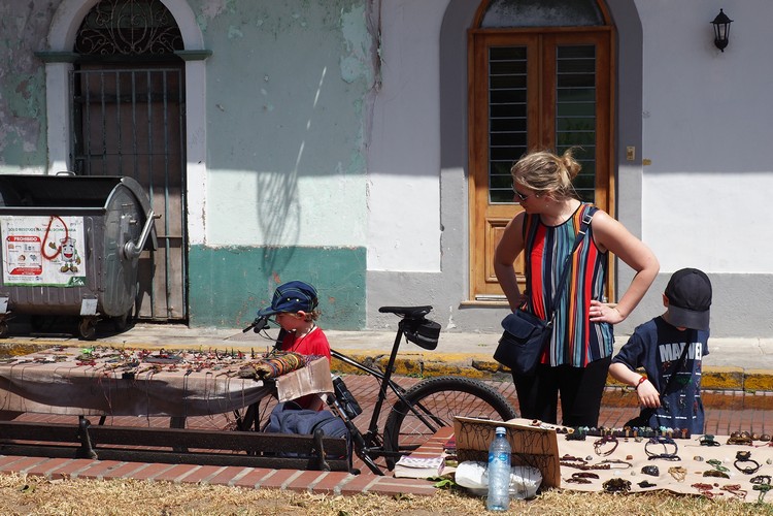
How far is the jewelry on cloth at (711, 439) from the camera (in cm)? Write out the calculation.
Opposite edges: (699, 444), (720, 444)
Actual span ≈ 9.3 cm
Span in the image = 720 - 699 = 21 px
Focal length ≈ 1160 px
Distance = focal length × actual span / span in the image = 1160 × 9.3 / 21 = 513.7 cm
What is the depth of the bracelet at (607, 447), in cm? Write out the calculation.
Opposite edges: (592, 444), (619, 444)
Actual span ≈ 11.2 cm
Span in the image = 619 - 592 = 27 px
Distance = focal length × actual span / span in the image = 1160 × 11.2 / 27 = 481.2 cm
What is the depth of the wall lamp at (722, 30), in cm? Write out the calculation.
Opposite edges: (723, 10), (716, 47)
Actual span ≈ 34.5 cm
Span in the image = √((723 - 716)² + (47 - 10)²) = 38 px
Distance = focal length × actual span / span in the image = 1160 × 34.5 / 38 = 1053.2 cm
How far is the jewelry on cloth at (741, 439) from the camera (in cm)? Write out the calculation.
Opposite edges: (727, 439), (753, 440)
Actual span ≈ 11.0 cm
Span in the image = √((753 - 727)² + (440 - 439)²) = 26 px
Distance = focal length × actual span / span in the image = 1160 × 11.0 / 26 = 490.8 cm
